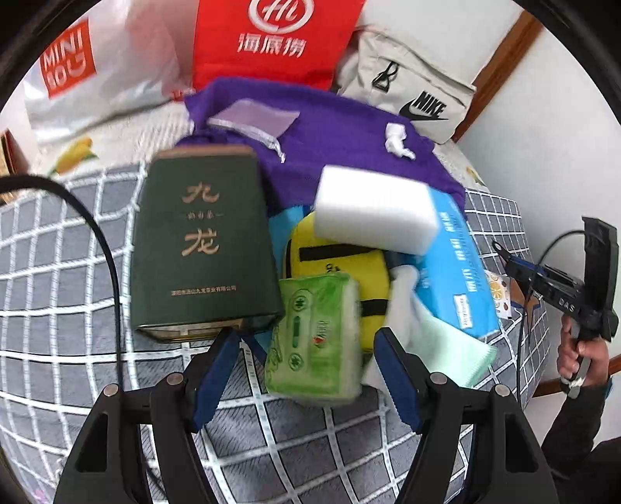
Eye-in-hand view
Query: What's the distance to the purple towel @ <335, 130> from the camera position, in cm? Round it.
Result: 29 centimetres.
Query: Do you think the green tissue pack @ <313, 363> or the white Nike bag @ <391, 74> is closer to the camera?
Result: The green tissue pack.
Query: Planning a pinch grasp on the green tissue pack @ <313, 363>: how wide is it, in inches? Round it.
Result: 2 inches.
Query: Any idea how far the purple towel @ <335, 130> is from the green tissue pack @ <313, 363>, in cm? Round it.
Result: 30 centimetres.
